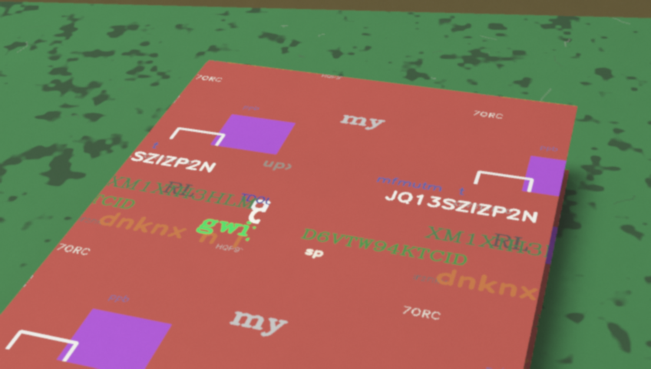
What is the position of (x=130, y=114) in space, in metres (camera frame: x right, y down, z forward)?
(-0.067, -0.024, 0.354)

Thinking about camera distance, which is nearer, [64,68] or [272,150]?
[272,150]

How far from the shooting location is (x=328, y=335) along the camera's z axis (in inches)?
8.99

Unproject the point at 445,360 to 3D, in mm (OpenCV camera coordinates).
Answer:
(26, 38, 221)

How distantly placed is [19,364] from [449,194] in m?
0.115

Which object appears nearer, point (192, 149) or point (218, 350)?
point (218, 350)

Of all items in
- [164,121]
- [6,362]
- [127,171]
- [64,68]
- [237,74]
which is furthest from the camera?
[64,68]

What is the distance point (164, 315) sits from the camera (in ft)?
0.772

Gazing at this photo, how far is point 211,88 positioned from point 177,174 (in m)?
0.046

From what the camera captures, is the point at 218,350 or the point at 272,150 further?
the point at 272,150

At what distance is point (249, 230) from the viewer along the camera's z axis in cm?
26.0

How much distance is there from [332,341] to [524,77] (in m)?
0.173

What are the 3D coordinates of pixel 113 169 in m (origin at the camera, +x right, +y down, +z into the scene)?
(-0.068, -0.005, 0.327)

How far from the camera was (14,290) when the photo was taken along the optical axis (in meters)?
0.281

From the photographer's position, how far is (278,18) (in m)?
0.412

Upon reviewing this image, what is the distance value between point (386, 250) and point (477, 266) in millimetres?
22

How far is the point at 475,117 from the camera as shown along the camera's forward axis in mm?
301

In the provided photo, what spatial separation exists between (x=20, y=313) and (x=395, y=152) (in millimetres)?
110

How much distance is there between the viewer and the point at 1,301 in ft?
0.910

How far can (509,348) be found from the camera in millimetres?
223

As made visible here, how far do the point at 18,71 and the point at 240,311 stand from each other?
18.8 centimetres

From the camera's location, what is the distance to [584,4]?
219.2 cm

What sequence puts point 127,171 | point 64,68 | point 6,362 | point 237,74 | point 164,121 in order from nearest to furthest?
1. point 6,362
2. point 127,171
3. point 164,121
4. point 237,74
5. point 64,68
